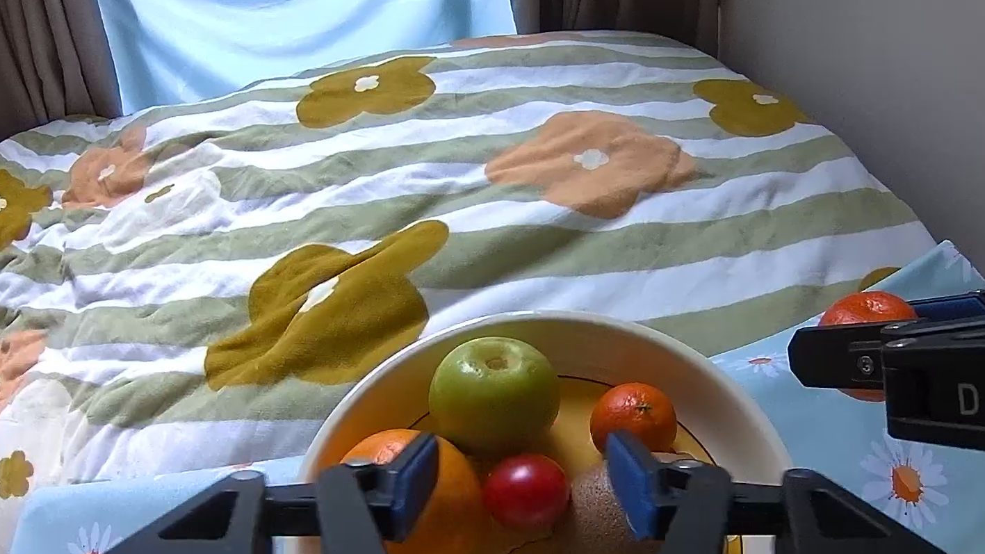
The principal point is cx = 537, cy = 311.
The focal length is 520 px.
What is the position of the green apple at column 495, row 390 in cm, measured from the camera along the axes x right, y down, z forward?
[-1.1, 2.5, 19.3]

